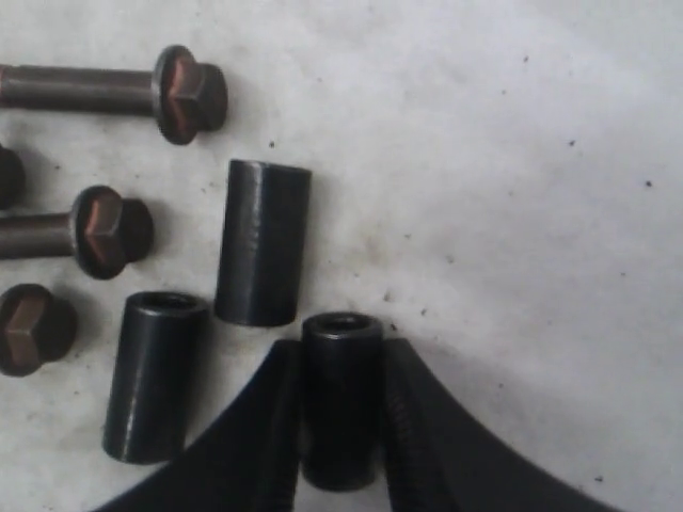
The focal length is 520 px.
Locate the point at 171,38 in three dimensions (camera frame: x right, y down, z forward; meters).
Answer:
(-0.039, -0.044, 0.119)

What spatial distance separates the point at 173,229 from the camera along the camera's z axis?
0.123 meters

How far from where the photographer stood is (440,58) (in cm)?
11.6

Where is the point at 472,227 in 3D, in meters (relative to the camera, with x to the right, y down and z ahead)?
(0.030, -0.001, 0.119)

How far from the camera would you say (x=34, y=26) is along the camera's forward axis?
0.396 feet

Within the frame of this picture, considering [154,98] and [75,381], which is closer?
[154,98]

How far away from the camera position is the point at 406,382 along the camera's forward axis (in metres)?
0.094

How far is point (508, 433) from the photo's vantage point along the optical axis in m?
0.123

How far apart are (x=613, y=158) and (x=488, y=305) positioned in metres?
0.042

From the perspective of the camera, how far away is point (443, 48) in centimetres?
11.6

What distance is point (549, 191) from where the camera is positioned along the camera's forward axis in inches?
4.63

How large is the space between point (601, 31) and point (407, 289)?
7.0cm

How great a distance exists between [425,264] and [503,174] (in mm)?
27

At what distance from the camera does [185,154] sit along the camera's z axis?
121 millimetres

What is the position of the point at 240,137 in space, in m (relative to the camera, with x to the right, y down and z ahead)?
(-0.023, -0.022, 0.120)

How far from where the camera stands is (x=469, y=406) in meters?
0.123

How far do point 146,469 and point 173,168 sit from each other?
2.90 inches

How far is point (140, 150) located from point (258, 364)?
2.25 inches

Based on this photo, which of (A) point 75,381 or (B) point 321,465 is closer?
(B) point 321,465

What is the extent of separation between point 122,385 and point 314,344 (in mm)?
42
